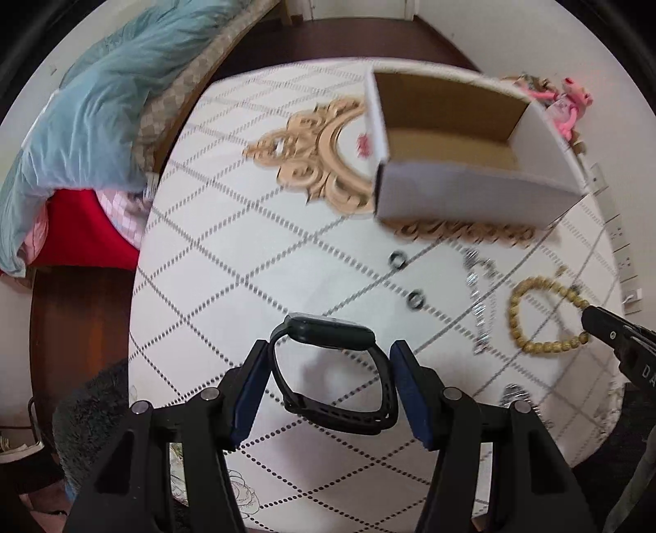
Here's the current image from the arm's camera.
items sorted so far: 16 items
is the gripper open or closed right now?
open
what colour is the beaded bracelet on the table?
it's a yellowish gold colour.
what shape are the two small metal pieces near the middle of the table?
small round rings
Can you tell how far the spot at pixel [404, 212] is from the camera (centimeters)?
18.1
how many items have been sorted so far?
16 items have been sorted so far.
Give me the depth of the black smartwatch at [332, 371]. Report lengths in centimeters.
16.7
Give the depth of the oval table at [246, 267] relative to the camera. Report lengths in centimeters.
19.3
